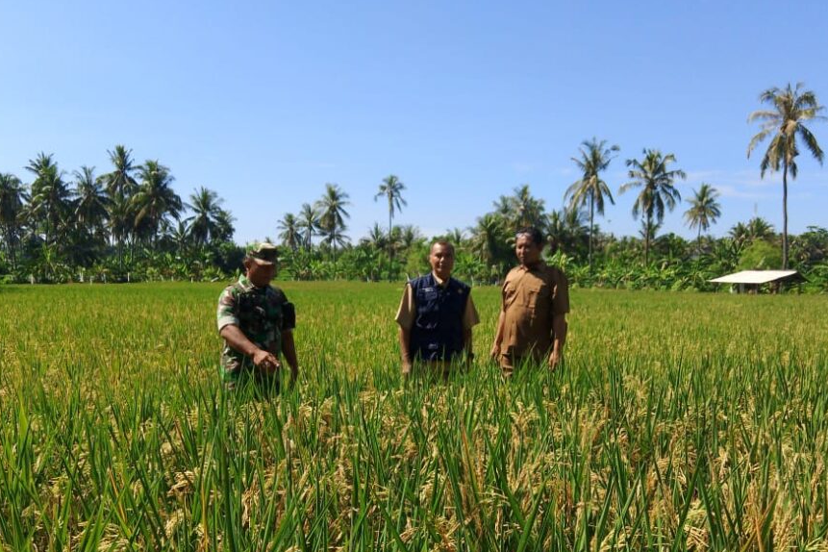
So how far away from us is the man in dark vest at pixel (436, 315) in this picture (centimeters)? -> 445.7 cm
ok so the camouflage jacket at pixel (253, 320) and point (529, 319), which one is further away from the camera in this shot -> point (529, 319)
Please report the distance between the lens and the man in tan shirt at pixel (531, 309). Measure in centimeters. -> 454.3 cm
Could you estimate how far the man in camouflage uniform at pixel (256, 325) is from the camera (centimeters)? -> 398.4 cm
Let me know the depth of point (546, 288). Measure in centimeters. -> 450.1 cm
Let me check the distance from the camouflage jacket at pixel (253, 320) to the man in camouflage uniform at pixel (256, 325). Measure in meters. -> 0.035 m
